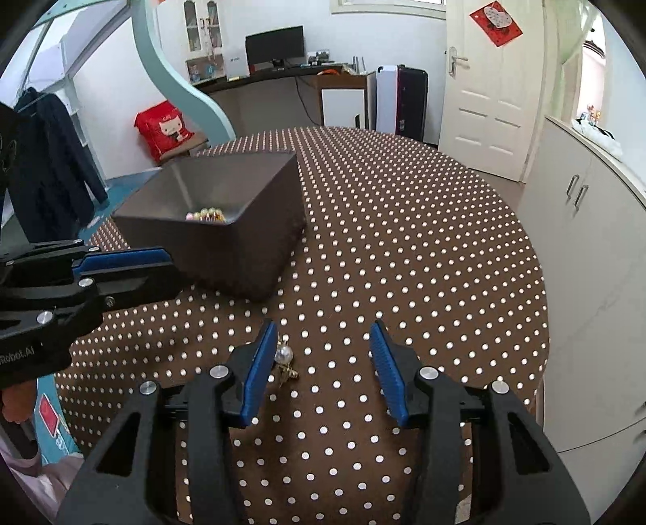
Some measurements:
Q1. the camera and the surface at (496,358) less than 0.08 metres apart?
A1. no

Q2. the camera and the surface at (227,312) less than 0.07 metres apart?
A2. no

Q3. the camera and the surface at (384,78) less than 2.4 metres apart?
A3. yes

